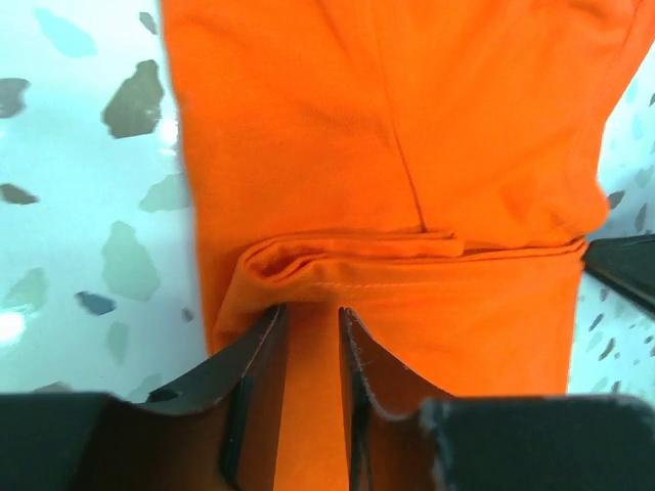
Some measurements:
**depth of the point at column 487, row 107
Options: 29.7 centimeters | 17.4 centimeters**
17.4 centimeters

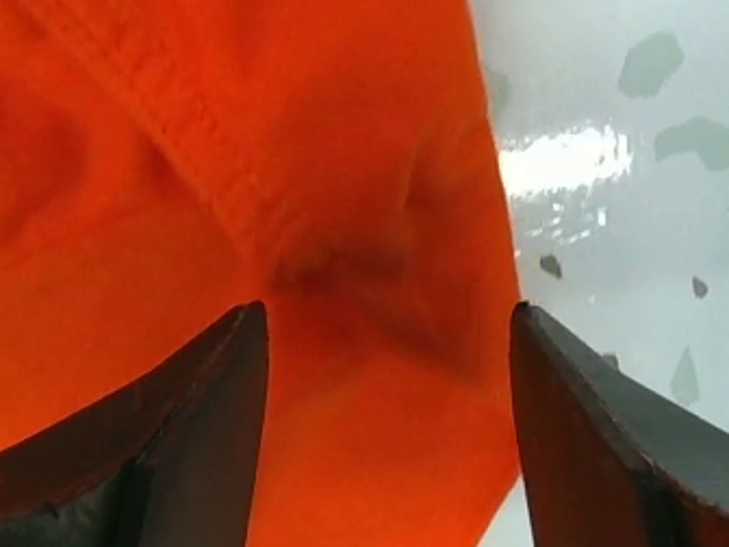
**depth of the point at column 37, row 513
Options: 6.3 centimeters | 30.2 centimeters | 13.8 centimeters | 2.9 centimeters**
6.3 centimeters

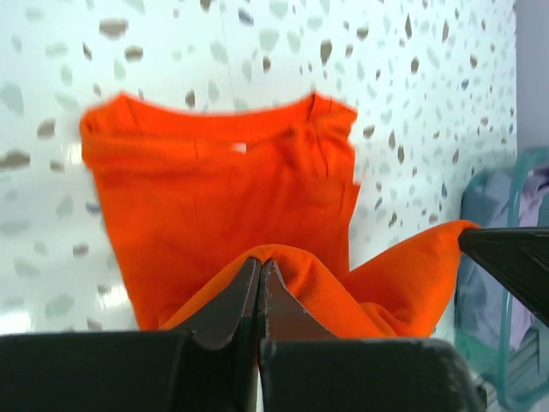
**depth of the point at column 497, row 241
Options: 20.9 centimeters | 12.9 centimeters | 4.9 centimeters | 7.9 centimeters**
20.9 centimeters

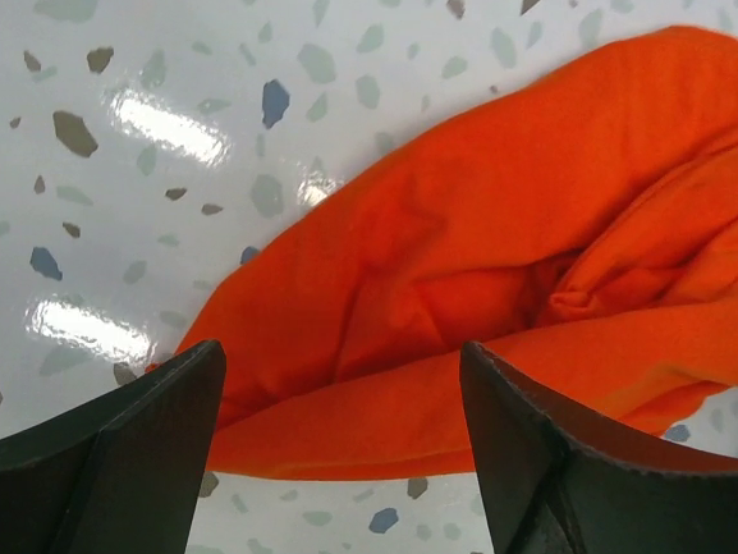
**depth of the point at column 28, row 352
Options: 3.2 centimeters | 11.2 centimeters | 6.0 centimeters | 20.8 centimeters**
20.8 centimeters

